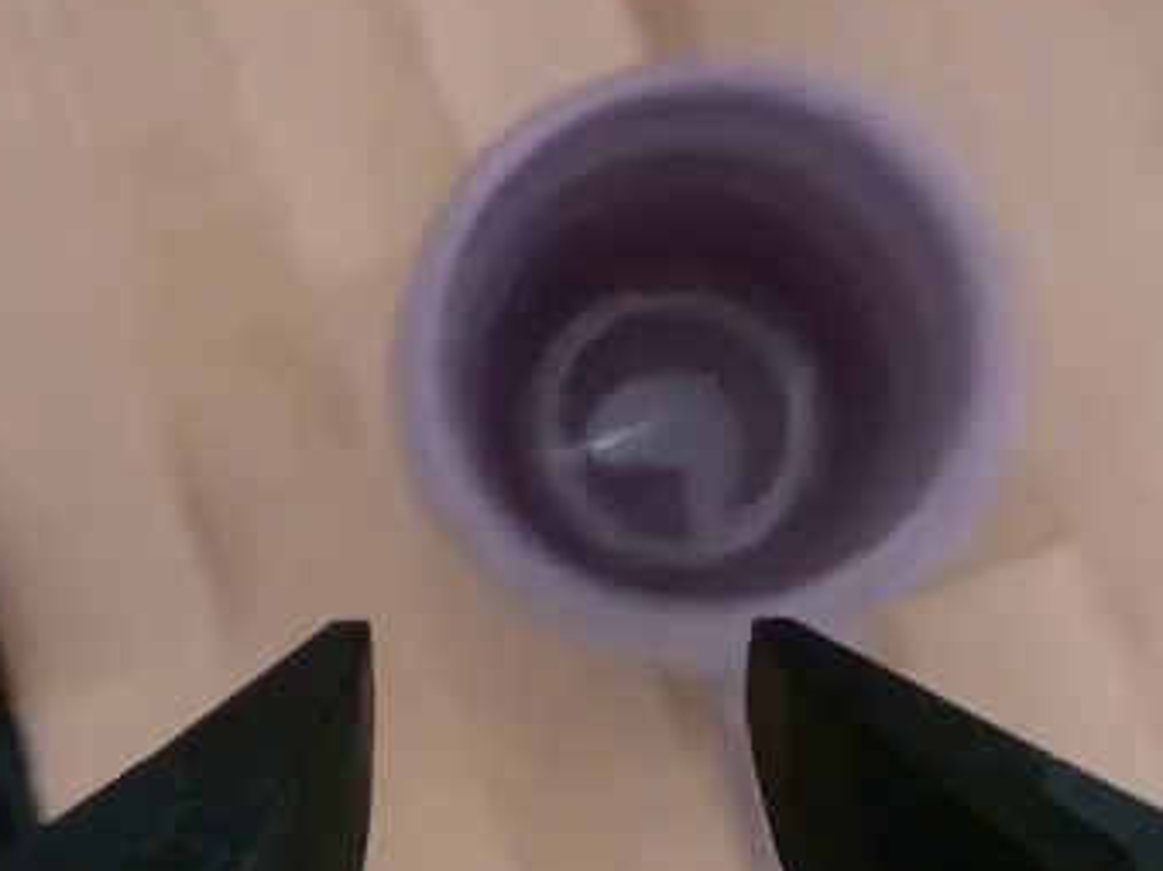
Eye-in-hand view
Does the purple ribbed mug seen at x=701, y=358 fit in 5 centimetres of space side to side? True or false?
False.
